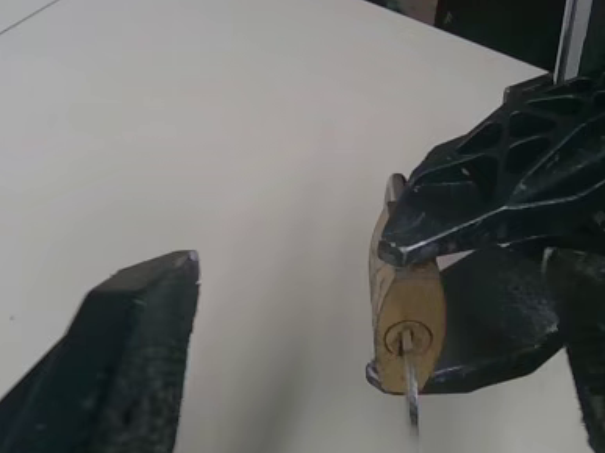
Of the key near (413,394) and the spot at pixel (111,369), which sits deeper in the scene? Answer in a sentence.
It's the key near (413,394).

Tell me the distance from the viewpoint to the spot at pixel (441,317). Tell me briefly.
98 mm from the camera.

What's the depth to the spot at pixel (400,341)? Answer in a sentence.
The spot at pixel (400,341) sits about 99 mm away.

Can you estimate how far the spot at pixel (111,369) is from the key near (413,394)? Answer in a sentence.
The distance is about 57 mm.

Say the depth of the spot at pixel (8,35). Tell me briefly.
Around 367 mm.

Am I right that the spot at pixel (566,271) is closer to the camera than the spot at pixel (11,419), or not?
No

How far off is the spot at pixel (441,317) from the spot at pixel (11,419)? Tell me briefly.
Best guess: 62 mm.

